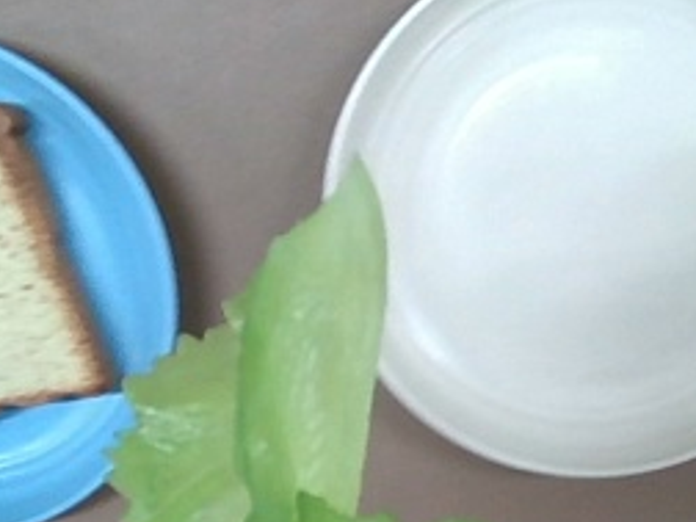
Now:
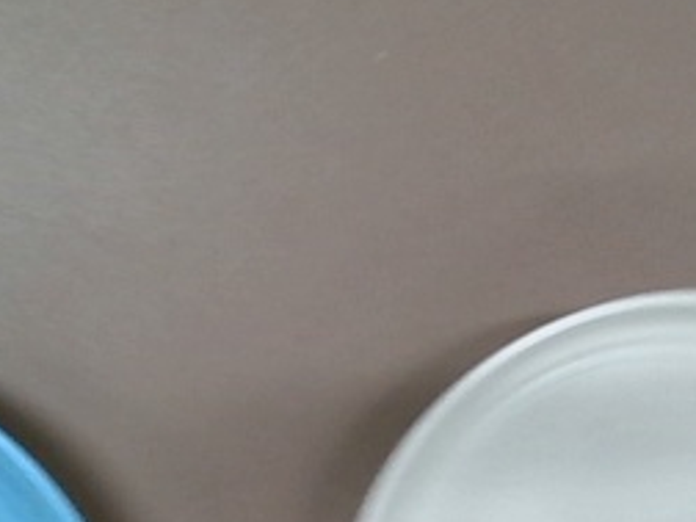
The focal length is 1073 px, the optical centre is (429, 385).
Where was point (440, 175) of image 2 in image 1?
out of view
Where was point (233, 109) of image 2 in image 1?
out of view
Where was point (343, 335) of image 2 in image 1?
out of view
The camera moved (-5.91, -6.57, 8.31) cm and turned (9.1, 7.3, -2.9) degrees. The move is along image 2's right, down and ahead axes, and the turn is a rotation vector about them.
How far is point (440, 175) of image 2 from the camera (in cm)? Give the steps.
In image 1: out of view, so can't triangulate
Depth by eye ≈ 30.8 cm
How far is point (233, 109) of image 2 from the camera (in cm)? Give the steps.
In image 1: out of view, so can't triangulate
Depth by eye ≈ 30.2 cm
